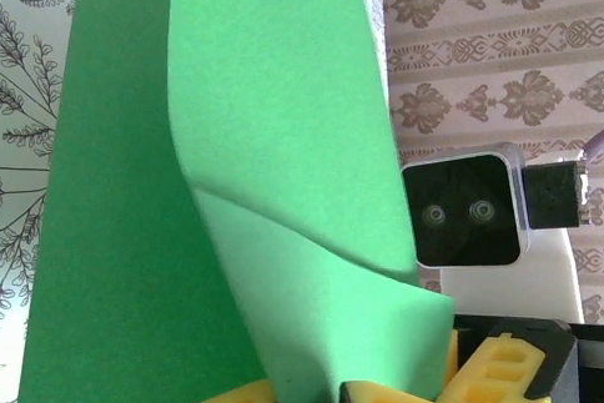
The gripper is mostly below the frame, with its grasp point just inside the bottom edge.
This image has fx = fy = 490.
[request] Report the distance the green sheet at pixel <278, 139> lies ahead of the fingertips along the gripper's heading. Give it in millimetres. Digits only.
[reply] 18
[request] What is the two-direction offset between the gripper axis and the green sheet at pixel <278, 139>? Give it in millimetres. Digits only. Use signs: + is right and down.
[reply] -7, -47
